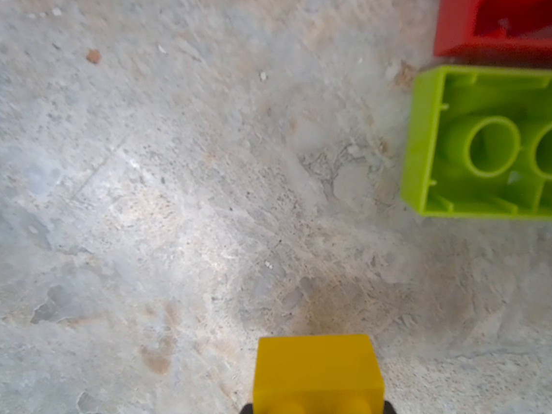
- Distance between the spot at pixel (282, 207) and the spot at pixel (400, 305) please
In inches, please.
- Close to 2.1 inches.
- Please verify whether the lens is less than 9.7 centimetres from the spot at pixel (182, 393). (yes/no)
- no
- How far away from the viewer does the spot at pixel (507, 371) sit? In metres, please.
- 0.112 metres or so.
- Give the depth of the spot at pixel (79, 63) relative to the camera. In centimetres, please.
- Somewhere near 10.1 centimetres.
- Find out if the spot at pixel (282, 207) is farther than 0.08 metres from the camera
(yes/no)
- yes
